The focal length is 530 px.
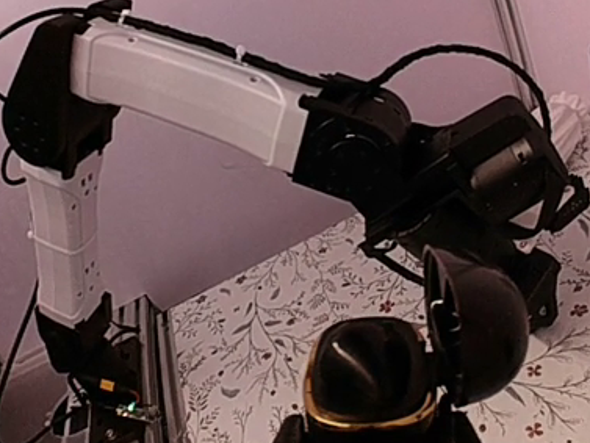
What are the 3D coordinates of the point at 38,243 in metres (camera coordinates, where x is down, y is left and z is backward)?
(0.025, 0.246, -0.474)

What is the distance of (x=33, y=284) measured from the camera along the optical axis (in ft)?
2.52

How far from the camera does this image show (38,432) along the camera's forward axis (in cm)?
59.0

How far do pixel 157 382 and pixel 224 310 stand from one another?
0.14 meters

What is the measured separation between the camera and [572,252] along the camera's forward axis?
1.663 ft

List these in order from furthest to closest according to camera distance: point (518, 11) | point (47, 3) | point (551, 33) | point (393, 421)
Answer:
point (518, 11) > point (551, 33) > point (47, 3) > point (393, 421)

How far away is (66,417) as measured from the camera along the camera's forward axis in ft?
2.00

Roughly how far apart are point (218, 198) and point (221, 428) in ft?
1.26

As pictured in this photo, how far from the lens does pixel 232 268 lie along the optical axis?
84.7 centimetres

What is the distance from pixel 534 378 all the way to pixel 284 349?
0.891 feet

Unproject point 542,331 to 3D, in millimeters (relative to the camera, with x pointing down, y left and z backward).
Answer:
(103, -219, -439)

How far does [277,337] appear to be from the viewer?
603 mm

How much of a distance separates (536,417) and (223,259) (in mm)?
564

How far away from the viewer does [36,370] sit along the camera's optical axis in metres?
0.74

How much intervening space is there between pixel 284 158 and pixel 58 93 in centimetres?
18.1

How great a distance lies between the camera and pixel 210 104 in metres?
0.34

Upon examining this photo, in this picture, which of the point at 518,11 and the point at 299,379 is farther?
the point at 518,11

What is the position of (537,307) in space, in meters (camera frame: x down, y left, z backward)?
(0.073, -0.194, -0.398)

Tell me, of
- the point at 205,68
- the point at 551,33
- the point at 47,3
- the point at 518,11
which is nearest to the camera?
the point at 205,68

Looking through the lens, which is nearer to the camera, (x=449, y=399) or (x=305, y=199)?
(x=449, y=399)

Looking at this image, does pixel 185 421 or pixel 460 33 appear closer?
pixel 185 421

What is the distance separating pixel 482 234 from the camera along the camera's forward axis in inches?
13.60

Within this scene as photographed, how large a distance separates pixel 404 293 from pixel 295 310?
13.7 cm
